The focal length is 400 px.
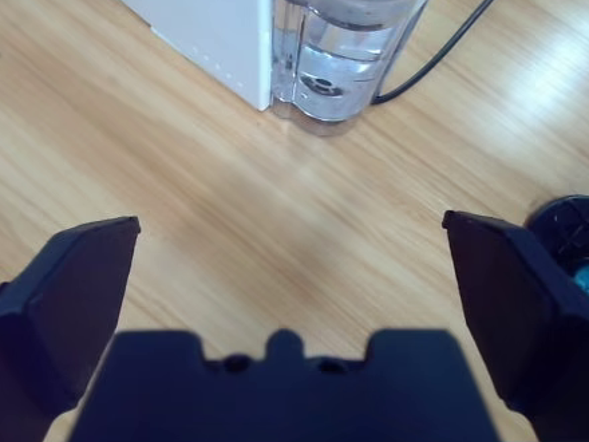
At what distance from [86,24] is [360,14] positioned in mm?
265

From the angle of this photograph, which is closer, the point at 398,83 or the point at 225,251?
the point at 225,251

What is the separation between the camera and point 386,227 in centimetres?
31.8

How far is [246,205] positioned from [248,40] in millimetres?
117

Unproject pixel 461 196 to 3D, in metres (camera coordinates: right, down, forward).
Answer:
(0.137, -0.020, 0.330)

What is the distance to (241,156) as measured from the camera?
326 millimetres

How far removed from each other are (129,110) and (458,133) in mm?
277

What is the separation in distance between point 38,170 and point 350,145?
0.818ft

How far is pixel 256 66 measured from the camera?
281 mm

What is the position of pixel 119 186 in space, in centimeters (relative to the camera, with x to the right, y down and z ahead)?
(-13.7, -2.7, 31.1)

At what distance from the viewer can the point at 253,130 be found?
13.11 inches

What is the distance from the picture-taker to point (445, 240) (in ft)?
1.046

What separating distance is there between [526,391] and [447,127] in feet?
0.988

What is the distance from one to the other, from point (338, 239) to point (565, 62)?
0.905ft

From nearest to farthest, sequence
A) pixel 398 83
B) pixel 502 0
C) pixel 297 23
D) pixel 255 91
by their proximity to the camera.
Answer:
pixel 297 23 → pixel 255 91 → pixel 398 83 → pixel 502 0

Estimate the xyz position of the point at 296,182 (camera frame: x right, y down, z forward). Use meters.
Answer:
(0.002, -0.031, 0.323)

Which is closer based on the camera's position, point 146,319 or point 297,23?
point 297,23

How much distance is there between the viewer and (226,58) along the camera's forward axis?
0.989 feet

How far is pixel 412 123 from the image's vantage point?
345 mm

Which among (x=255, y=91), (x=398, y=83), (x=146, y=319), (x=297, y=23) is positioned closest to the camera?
(x=297, y=23)

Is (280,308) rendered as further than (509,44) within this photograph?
No

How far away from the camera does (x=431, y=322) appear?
29.9 cm

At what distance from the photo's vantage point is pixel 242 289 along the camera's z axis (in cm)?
29.6
